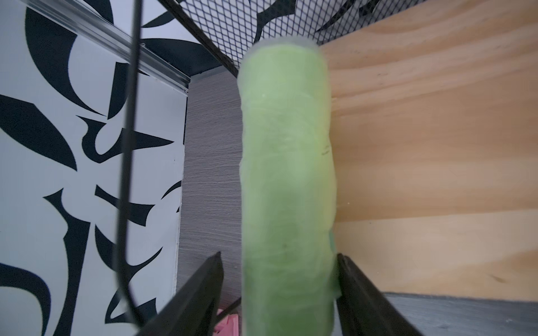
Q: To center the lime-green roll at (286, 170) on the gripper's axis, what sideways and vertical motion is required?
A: right 0.5 cm, up 4.9 cm
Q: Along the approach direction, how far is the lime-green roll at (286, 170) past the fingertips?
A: 0.7 cm
